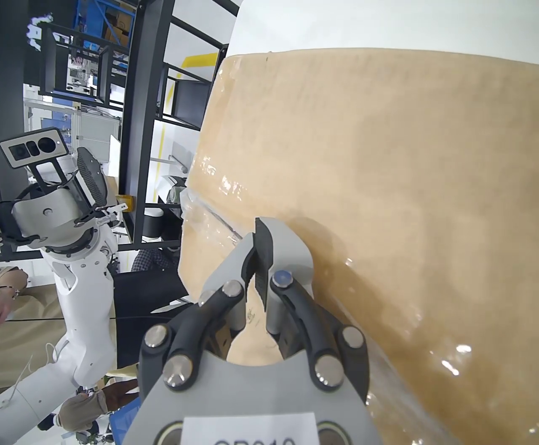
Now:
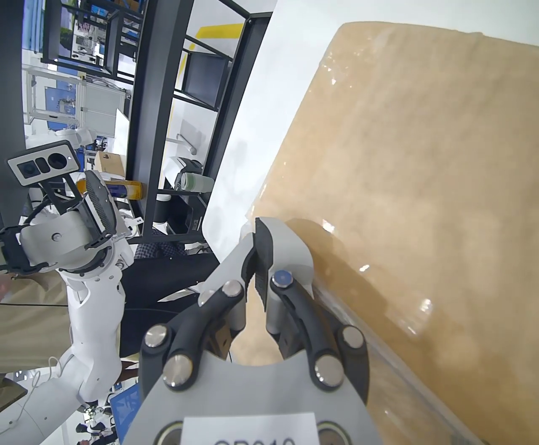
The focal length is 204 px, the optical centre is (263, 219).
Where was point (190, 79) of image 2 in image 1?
[178, 105]
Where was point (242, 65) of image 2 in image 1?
hidden
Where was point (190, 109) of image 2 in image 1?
[180, 131]
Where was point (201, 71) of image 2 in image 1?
[188, 96]
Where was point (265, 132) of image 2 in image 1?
hidden
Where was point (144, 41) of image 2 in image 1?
[131, 69]
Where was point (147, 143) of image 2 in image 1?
[135, 159]
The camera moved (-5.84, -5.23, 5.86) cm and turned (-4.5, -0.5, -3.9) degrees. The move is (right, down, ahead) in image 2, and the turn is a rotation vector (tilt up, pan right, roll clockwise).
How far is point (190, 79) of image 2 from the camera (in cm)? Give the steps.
Same point in image 1: (178, 105)
Lens distortion: too large to triangulate
Depth by eye ≈ 176.1 cm
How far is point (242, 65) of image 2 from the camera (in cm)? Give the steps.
Same point in image 1: hidden, so can't triangulate
Depth by eye ≈ 79.5 cm
